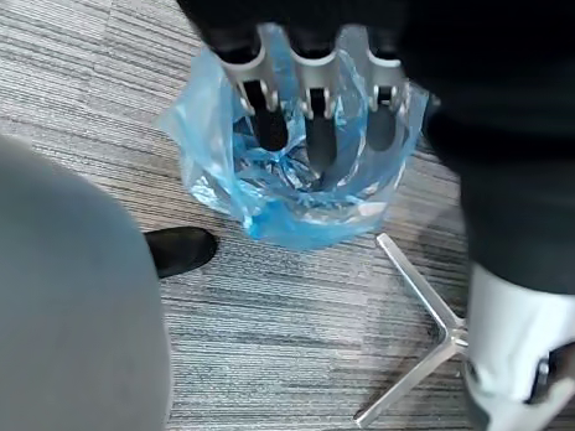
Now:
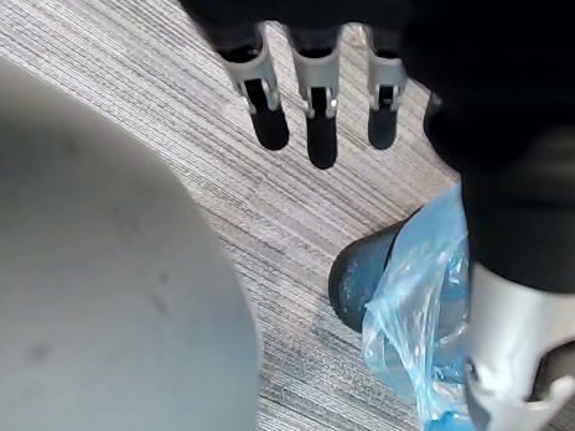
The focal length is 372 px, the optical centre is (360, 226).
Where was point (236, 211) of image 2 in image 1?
[73, 123]
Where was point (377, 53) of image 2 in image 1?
on the gripper
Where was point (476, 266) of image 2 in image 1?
on the gripper
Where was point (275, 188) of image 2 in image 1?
[112, 86]
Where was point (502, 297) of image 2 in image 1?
on the gripper
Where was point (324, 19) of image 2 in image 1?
on the gripper
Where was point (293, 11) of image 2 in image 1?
on the gripper
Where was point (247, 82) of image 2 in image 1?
on the gripper
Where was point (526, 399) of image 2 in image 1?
on the gripper
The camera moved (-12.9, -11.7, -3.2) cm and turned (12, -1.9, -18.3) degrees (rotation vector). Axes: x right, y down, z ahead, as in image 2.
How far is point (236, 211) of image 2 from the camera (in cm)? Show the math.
Same point in image 1: (73, 123)
Lens distortion: small
Corrected for the turn = (73, 123) rotated by (-12, 1.9, 18.3) degrees = (138, 128)
Shift in x = 138 - 236 = -98 px
Pixels from centre = 138 - 360 = -222 px
Depth = (focal length * move right - pixels from centre * move ahead) / shift = (372 * (-12.9) - (-222) * (-3.2)) / (-98) = (-4798.8 - 710.4) / (-98) = -5509.2 / (-98) = 56.2 cm
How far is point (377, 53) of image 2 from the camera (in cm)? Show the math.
Same point in image 1: it moves with the camera, so can't triangulate
Depth by eye ~ 12.7 cm
